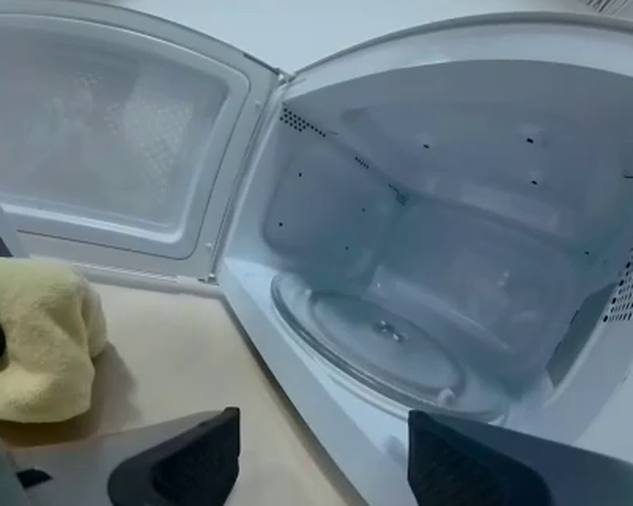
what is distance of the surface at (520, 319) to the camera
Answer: around 23.0 centimeters
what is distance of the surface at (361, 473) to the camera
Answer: around 8.1 centimeters
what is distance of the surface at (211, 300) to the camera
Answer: around 25.3 centimeters
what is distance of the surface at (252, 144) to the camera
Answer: around 23.2 centimeters
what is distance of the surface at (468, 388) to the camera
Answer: around 16.2 centimeters
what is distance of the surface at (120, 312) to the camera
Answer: around 16.7 centimeters
